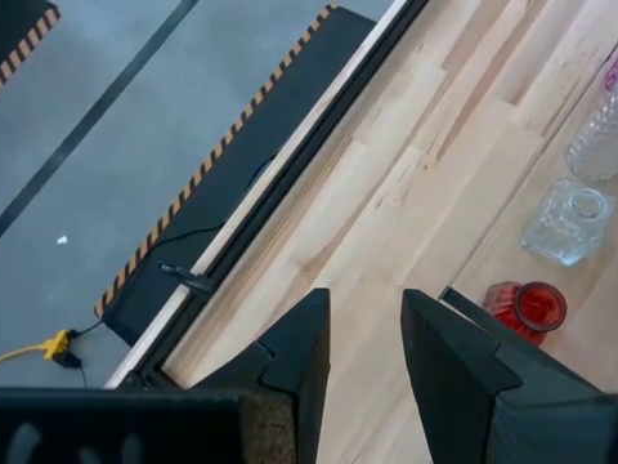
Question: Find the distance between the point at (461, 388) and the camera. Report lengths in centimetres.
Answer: about 6.9 centimetres

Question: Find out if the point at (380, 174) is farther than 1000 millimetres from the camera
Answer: nope

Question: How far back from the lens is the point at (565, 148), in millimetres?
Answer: about 476 millimetres

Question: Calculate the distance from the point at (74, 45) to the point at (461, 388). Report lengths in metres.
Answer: about 2.376 metres

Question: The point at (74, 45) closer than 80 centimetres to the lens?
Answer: nope

